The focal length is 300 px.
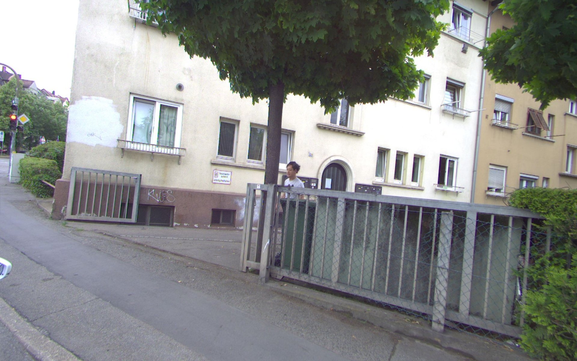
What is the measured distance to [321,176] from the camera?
9189 millimetres

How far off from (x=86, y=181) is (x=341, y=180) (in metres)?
7.77

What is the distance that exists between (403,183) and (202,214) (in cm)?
724

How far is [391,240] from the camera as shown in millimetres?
3242

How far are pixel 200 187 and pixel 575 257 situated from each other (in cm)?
712

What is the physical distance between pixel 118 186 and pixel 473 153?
12924 mm

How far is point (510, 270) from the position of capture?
2685mm

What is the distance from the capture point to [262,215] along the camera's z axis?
13.6 ft

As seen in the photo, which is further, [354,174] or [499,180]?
[499,180]

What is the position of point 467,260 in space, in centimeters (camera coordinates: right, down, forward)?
(168, 65, 280)

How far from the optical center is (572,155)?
15.3 m

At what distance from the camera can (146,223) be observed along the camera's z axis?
24.4ft

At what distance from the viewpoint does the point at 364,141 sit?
9.94 m

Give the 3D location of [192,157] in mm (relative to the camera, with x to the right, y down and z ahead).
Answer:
(-2523, -783, 7660)

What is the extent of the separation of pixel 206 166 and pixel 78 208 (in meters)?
2.96

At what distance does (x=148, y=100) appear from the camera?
23.6 ft

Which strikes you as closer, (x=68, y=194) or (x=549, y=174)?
(x=68, y=194)

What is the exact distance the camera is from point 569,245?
2.50m

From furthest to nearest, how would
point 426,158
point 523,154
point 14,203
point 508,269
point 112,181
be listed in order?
point 523,154, point 426,158, point 14,203, point 112,181, point 508,269

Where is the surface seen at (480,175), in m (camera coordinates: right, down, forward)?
(8.10, -0.54, 12.57)

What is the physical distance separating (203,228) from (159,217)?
1091 millimetres

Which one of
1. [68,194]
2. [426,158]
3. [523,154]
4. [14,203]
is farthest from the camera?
[523,154]

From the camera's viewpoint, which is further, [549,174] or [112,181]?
[549,174]
